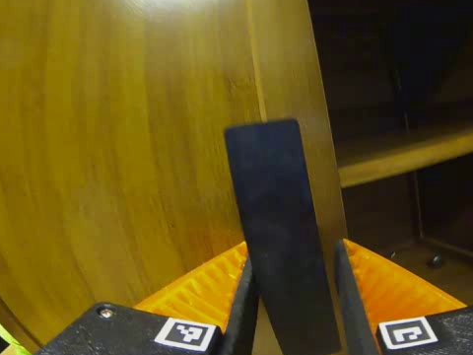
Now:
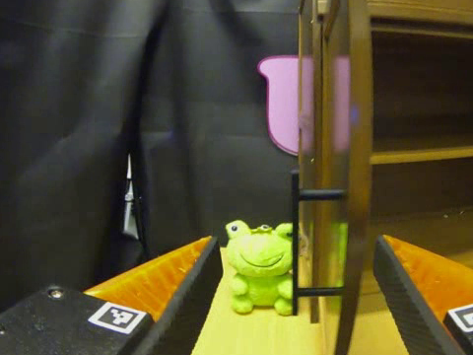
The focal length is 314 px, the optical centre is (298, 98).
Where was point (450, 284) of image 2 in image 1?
on the gripper
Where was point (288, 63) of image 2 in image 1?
hidden
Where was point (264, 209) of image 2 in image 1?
hidden
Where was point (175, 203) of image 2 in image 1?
hidden
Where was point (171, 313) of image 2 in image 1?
on the gripper
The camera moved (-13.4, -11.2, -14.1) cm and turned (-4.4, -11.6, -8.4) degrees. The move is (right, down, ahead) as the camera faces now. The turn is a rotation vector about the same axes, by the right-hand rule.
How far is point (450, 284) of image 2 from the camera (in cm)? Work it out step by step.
In image 1: it moves with the camera, so can't triangulate
Estimated depth ≈ 9.0 cm
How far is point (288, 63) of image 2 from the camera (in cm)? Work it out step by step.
In image 1: hidden, so can't triangulate
Estimated depth ≈ 83.5 cm
